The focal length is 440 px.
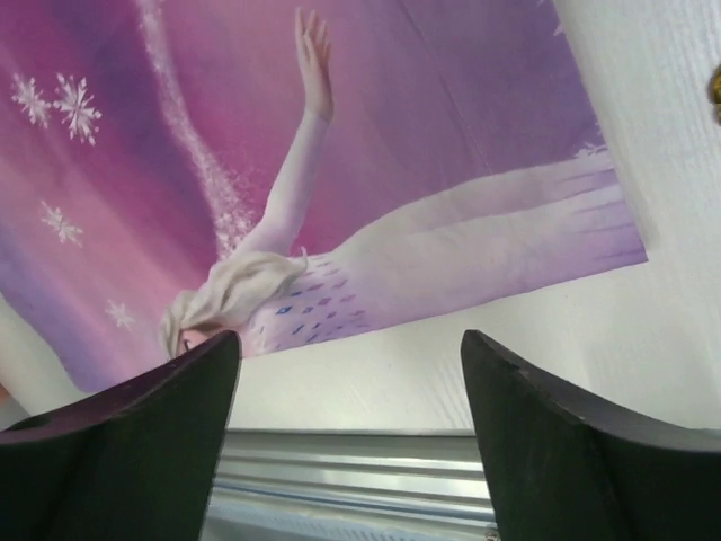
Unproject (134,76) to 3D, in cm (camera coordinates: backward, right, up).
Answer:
(-24.6, -12.7, 11.1)

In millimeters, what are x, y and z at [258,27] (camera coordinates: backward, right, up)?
(-202, -47, 114)

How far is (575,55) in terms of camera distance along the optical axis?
160 millimetres

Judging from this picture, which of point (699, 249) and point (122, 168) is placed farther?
point (122, 168)

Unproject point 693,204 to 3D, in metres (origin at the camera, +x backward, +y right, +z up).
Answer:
(-0.170, 0.130, 0.027)

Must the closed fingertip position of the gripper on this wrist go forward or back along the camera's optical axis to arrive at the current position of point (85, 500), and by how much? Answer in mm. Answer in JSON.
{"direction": "back", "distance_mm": 86}

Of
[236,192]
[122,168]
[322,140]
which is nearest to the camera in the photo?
[322,140]

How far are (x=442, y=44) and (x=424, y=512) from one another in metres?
0.345

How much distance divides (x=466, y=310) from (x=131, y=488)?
19.0cm

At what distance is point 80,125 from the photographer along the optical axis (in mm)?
282

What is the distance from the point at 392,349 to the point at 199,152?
0.165m

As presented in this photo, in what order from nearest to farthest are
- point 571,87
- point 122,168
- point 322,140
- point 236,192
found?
point 571,87, point 322,140, point 236,192, point 122,168

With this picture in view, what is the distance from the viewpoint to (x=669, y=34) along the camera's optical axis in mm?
147

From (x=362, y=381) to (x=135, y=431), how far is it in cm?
23.8

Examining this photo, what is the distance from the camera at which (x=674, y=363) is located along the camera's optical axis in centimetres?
20.8

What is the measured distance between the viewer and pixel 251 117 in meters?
0.229

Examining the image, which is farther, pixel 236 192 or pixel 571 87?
pixel 236 192

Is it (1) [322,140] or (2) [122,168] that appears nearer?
(1) [322,140]

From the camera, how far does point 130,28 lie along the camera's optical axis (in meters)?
0.231

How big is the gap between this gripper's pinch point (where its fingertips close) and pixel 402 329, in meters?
0.120

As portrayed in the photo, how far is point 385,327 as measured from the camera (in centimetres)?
26.9

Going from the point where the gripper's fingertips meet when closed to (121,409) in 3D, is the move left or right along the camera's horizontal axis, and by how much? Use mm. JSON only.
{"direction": "left", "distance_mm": 40}

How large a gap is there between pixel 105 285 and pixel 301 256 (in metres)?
0.212

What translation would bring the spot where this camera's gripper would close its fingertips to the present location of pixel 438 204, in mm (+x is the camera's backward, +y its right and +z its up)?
(-63, 41, 54)

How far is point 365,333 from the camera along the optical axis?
0.279m

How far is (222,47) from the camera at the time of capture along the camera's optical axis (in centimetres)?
21.5

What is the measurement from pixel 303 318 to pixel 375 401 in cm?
8.0
